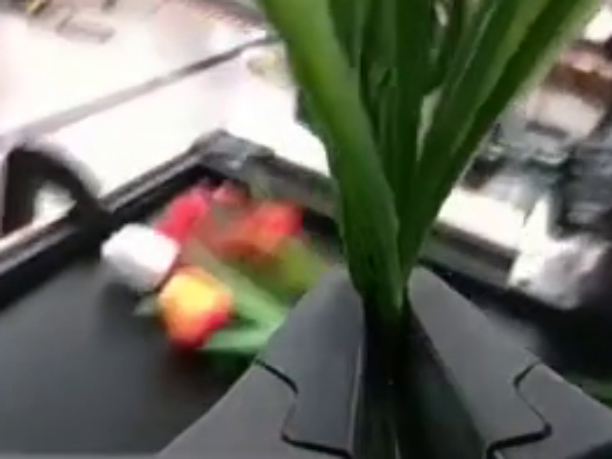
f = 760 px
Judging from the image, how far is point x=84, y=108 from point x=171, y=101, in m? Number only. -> 0.381
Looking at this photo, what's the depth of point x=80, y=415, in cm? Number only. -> 40.4
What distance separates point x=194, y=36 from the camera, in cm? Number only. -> 381.5
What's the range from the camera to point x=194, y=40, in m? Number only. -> 3.780
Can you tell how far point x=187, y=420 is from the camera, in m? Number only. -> 0.418
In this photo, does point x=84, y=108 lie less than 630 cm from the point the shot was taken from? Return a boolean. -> True
